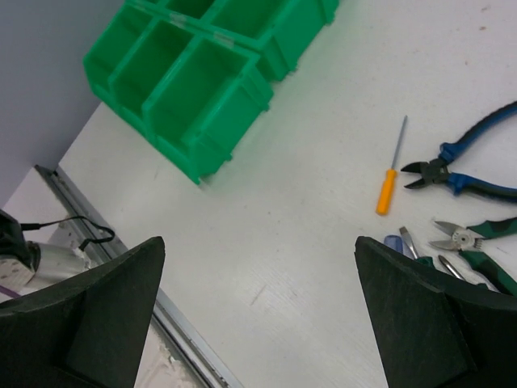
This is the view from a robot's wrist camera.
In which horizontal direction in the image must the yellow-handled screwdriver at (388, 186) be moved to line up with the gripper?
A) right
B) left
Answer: B) left
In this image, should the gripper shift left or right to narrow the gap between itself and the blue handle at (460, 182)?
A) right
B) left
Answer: A) right
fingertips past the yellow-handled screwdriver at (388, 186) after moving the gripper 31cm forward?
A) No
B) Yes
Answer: B) Yes
